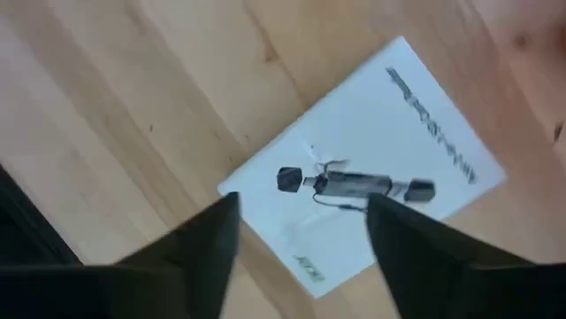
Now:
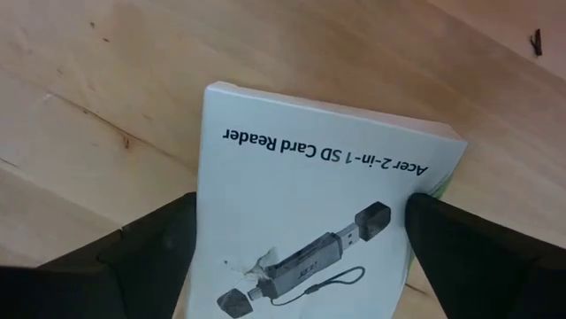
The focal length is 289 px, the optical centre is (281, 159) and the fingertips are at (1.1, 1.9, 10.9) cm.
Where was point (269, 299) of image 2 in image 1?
[314, 191]
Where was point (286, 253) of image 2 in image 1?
[353, 170]
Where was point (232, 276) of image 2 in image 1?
[307, 158]
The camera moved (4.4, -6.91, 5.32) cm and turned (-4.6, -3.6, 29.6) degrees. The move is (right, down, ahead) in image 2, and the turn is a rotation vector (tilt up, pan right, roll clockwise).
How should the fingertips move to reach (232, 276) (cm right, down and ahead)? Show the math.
Same point in image 1: (307, 158)
Lens distortion: small
With the camera's turn undone = (307, 158) rotated by (4.6, 3.6, -29.6) degrees = (315, 118)
Parallax in y = 118 - 276 = -158 px
Pixels from centre = 118 - 159 = -41 px
Depth = (focal length * move down - pixels from centre * move ahead) / parallax = (289 * (-6.91) - (-41) * 5.32) / (-158) = (-1996.99 - (-218.12)) / (-158) = -1778.87 / (-158) = 11.3 cm
Right of the camera = (x - centre x) * depth / focal length = (232 - 281) * 11.3 / 289 = -1.9 cm
Down from the camera = (y - centre y) * depth / focal length = (276 - 159) * 11.3 / 289 = 4.6 cm
Offset = (right, down, depth) - fingertips = (-1.9, 4.6, 11.3) - (1.1, 1.9, 10.9) = (-3.0, 2.7, 0.4) cm
Between the fingers? no
